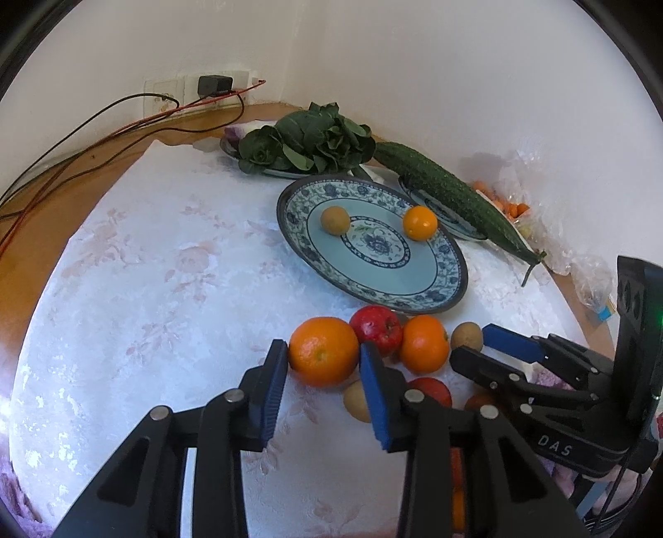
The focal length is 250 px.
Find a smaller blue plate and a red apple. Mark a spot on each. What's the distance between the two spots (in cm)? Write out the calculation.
Smaller blue plate: at (454, 223), depth: about 29.9 cm
Red apple: at (376, 324), depth: about 12.8 cm
Gap across the image: about 18.1 cm
Depth gap = 29.9 - 12.8 = 17.1 cm
Straight-line distance = sqrt(gap across the image^2 + depth gap^2) = sqrt(18.1^2 + 17.1^2) = 24.9 cm
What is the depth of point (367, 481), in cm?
9.5
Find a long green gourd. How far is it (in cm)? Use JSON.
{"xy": [422, 174], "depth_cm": 28.6}
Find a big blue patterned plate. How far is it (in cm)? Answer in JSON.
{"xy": [373, 262], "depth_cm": 19.5}
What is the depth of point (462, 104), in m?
0.389
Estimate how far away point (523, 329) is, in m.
0.205
